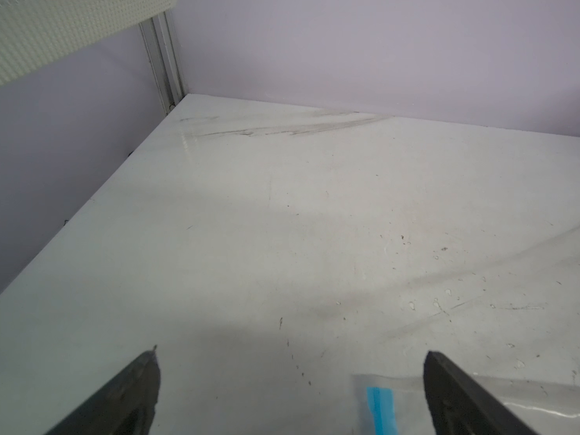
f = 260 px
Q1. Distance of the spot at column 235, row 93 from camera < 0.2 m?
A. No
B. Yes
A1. A. No

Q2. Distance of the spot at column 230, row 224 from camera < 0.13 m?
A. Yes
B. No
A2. B. No

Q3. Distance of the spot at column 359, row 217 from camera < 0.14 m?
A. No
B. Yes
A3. A. No

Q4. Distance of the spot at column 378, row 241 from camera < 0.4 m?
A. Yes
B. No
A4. A. Yes

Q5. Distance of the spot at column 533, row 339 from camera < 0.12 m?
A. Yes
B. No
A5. B. No

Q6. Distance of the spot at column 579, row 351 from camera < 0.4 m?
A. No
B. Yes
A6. B. Yes

